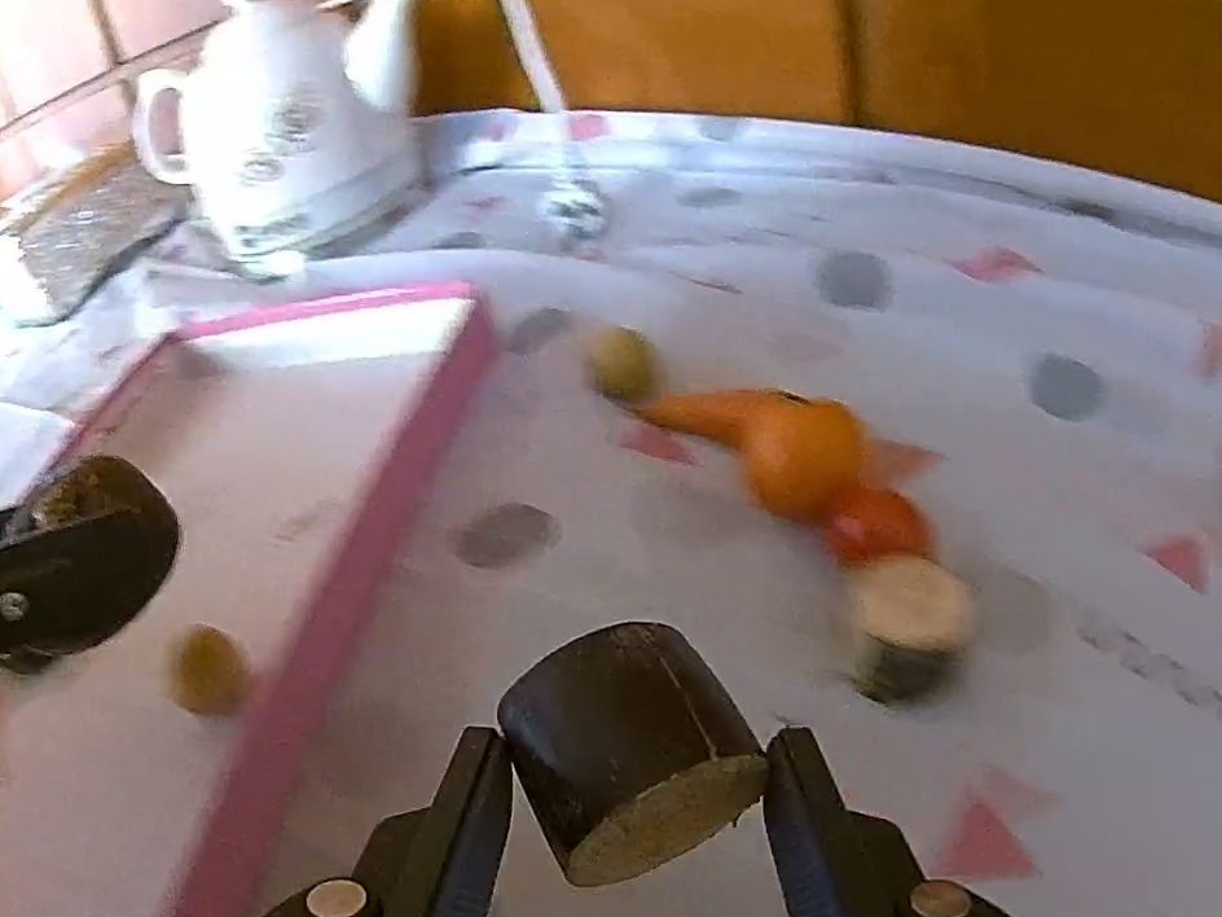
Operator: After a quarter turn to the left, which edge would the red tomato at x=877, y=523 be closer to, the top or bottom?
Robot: Top.
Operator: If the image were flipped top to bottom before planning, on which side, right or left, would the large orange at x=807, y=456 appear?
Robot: Right.
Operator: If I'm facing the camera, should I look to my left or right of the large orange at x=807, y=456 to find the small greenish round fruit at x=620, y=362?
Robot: Right.
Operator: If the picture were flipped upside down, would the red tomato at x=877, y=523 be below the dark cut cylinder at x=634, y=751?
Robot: Yes.
